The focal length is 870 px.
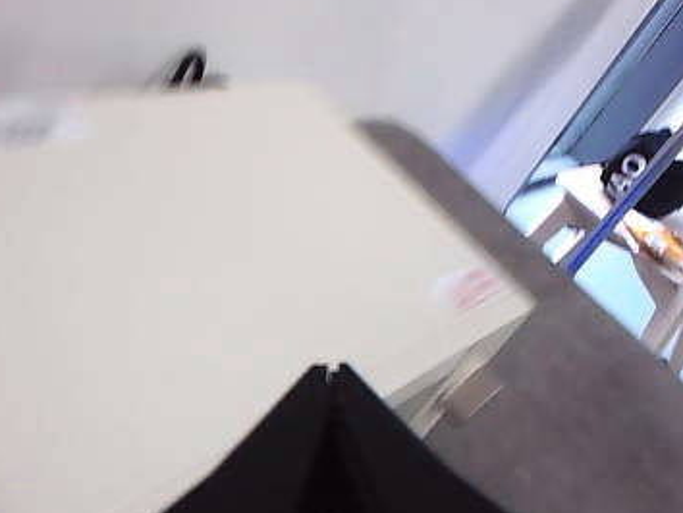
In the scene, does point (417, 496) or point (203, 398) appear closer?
point (417, 496)

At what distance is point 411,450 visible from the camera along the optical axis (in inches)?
4.01

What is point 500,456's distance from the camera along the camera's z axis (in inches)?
28.10

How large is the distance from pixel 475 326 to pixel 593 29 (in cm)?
107.3

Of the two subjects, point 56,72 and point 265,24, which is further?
point 265,24

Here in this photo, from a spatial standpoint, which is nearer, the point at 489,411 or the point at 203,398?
the point at 203,398

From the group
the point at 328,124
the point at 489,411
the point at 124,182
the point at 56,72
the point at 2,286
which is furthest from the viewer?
the point at 489,411

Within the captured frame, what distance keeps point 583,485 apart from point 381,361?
42.9 cm

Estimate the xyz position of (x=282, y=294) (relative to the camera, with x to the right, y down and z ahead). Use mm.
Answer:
(-25, 16, 377)

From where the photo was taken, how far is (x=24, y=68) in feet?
2.000

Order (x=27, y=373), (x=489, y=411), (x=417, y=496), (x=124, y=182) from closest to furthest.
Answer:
(x=417, y=496) < (x=27, y=373) < (x=124, y=182) < (x=489, y=411)

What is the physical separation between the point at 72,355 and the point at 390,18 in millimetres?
692

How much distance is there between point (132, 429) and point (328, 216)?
182 mm

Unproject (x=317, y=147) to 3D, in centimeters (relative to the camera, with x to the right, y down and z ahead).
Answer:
(-1.4, -6.1, 48.8)

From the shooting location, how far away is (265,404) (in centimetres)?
32.6

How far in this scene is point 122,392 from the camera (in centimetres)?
29.8

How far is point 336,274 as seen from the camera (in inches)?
16.06

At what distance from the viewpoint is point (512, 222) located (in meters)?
1.031

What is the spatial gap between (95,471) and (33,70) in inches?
16.68

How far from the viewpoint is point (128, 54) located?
67.3 cm

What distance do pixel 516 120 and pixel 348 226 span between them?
1059mm

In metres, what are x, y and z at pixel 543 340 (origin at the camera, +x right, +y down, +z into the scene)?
(0.200, 0.083, 0.876)

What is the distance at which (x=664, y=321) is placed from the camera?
1.953m
